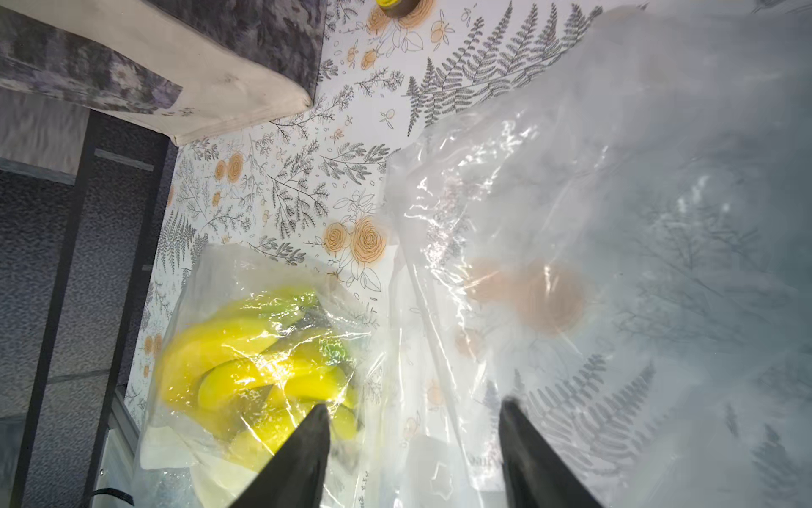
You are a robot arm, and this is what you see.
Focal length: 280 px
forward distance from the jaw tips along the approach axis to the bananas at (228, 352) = 9.0 centimetres
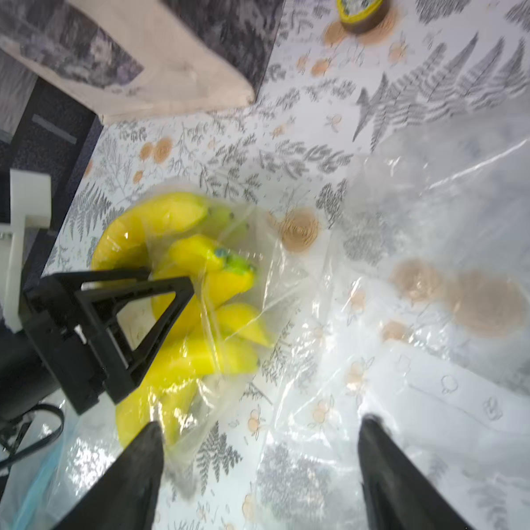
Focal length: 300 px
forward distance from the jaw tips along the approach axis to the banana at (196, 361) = 11.4 centimetres
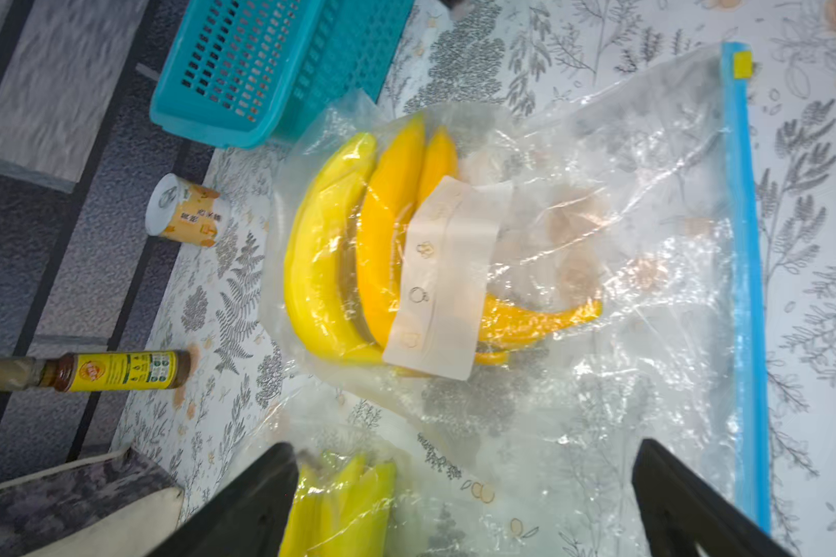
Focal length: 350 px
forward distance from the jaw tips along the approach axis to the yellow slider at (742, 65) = 15.8 centimetres
